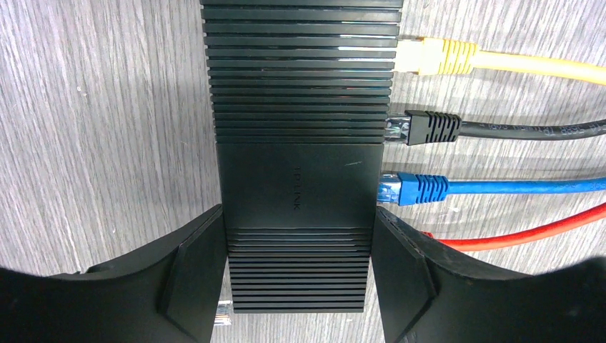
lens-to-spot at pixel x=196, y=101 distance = 5 inches
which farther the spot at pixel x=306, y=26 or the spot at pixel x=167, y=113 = the spot at pixel x=167, y=113
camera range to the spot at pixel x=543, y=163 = 6 inches
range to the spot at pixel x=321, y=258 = 5 inches
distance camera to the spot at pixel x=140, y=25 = 5 inches
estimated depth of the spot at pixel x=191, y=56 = 5 inches
